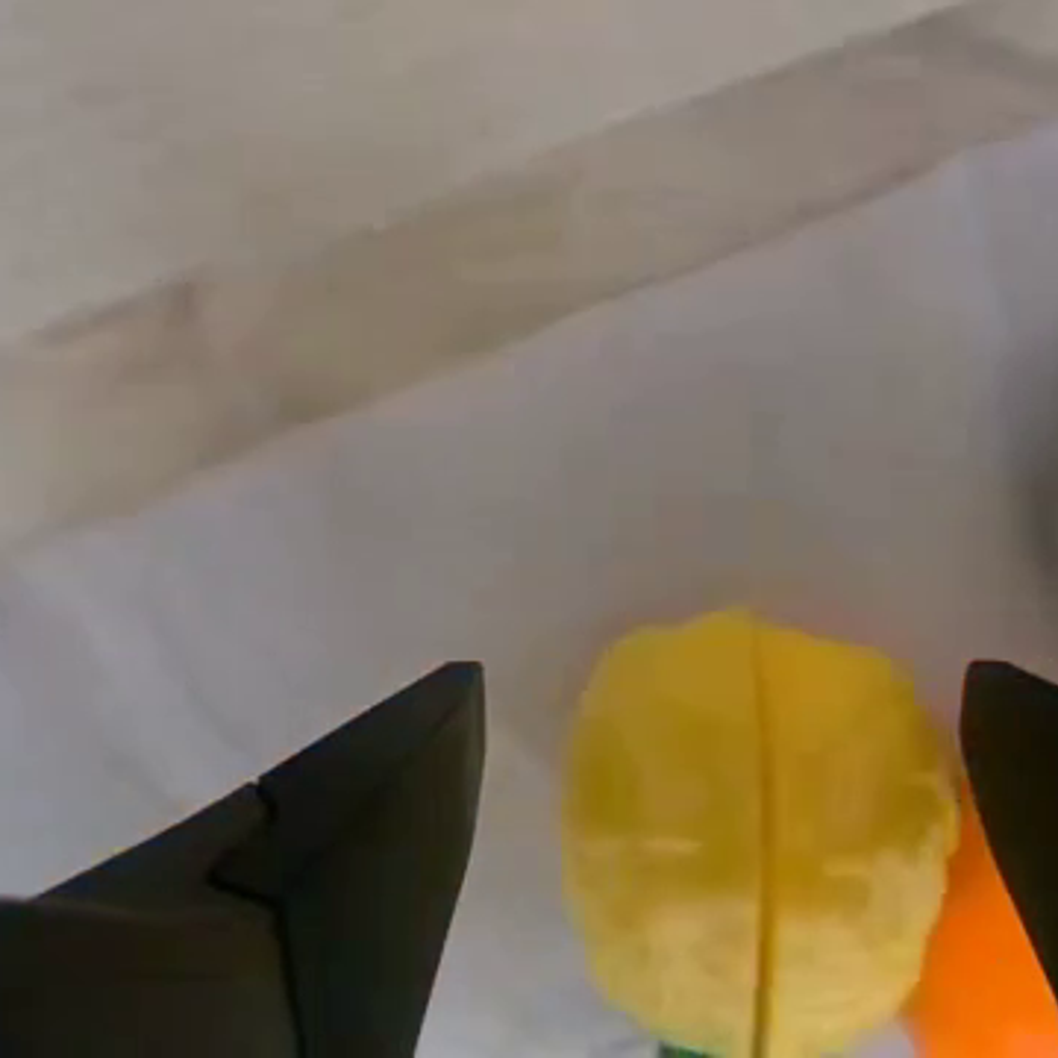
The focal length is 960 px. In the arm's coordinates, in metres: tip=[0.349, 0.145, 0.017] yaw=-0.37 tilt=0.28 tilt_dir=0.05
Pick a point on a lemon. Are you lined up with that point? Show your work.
Lemon: pixel (762, 824)
Going straight down, the gripper lands at: (736, 694)
Offset right in the image ≈ 0.000 m
Offset up in the image ≈ -0.012 m
Image right, in the arm's axes = (cos(yaw), sin(yaw)) = (cos(-0.37), sin(-0.37)) = (0.932, -0.362)
Image up, in the arm's axes = (-sin(yaw), cos(yaw)) = (0.362, 0.932)
Move = offset right × image right + offset up × image up = 0.000 × (0.932, -0.362) + (-0.012) × (0.362, 0.932) = (-0.004, -0.011) m
New position = tip + move = (0.349, 0.145) + (-0.004, -0.011) = (0.345, 0.134) m
Length of the move = √((-0.004)² + (-0.011)²) = 0.012 m
Lined up (within 0.02 m)? 0.012 < 0.02, so yes
